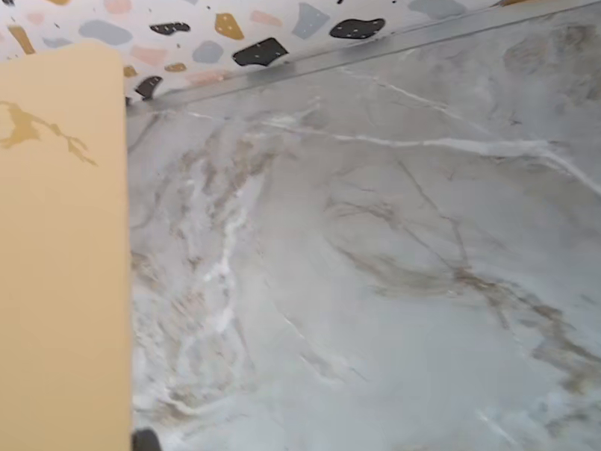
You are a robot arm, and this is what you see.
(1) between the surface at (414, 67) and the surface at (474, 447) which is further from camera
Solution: The surface at (414, 67).
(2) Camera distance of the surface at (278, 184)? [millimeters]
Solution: 471 mm.
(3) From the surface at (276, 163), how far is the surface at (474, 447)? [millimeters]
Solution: 245 mm.
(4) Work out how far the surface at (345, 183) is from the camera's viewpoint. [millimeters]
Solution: 448 mm.
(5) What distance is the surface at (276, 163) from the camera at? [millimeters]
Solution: 482 mm.
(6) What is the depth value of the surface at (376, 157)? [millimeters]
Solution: 449 mm.
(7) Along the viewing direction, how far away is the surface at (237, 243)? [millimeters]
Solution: 456 mm.
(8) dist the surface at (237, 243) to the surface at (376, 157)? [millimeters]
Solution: 132 mm.
